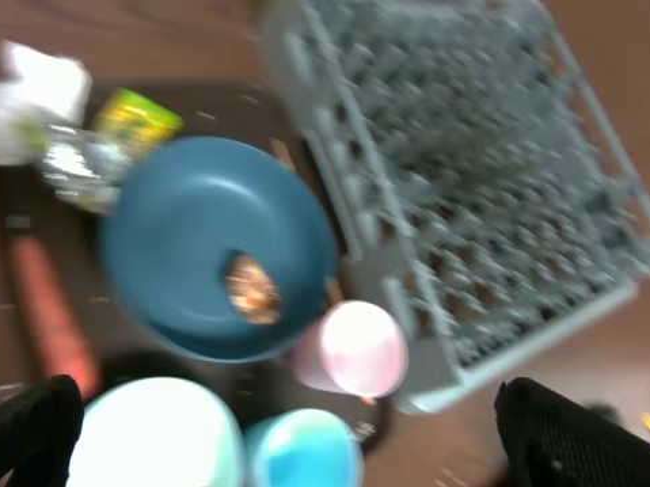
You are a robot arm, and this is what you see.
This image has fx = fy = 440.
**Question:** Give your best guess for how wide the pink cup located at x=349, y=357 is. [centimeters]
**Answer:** Approx. 9.0 cm.

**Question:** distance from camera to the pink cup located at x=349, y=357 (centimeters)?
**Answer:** Approx. 35.1 cm.

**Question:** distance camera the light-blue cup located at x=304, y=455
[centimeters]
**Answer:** Approx. 33.7 cm.

